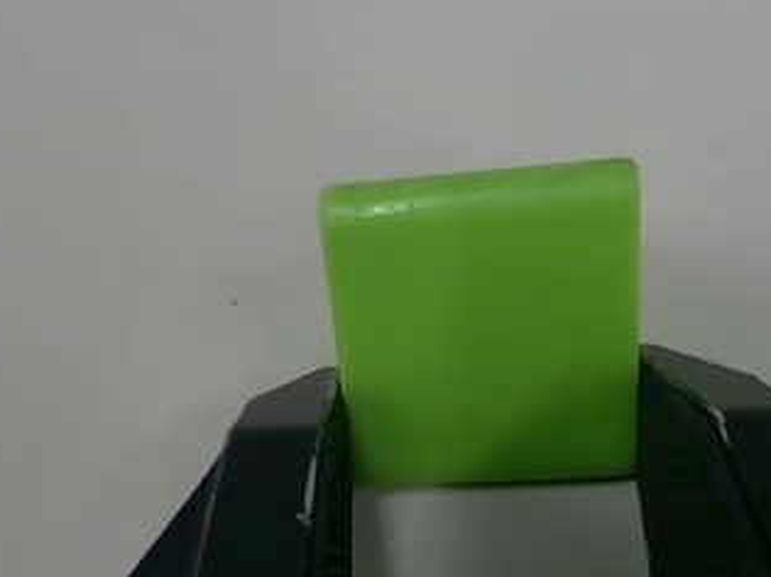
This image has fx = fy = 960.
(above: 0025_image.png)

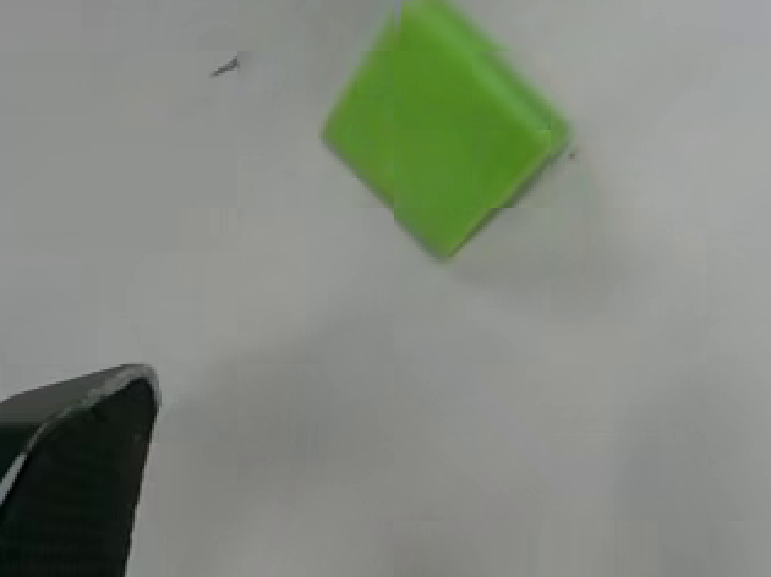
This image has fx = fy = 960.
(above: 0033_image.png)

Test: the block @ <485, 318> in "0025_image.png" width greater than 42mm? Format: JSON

{"result": false}

